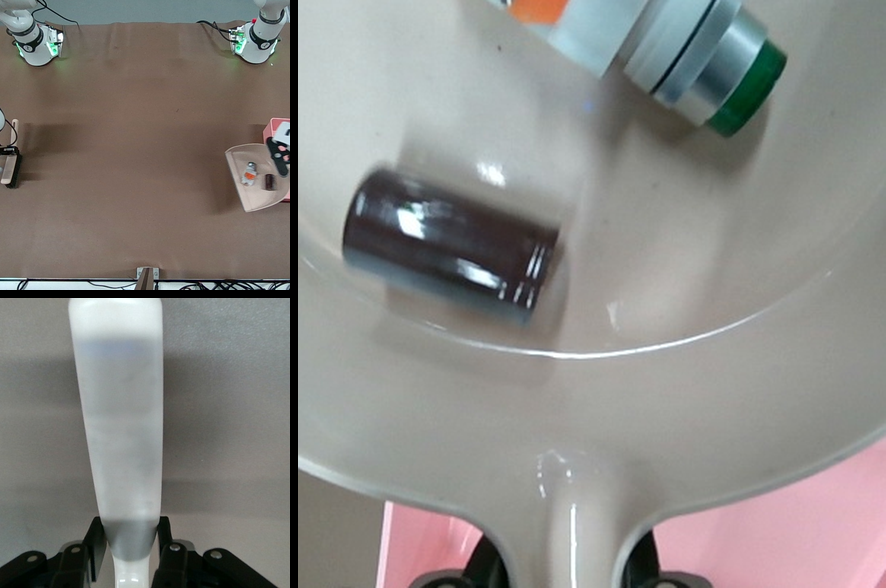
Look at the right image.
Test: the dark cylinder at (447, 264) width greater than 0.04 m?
No
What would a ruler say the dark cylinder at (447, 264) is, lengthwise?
0.057 m
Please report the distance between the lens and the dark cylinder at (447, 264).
0.161 m
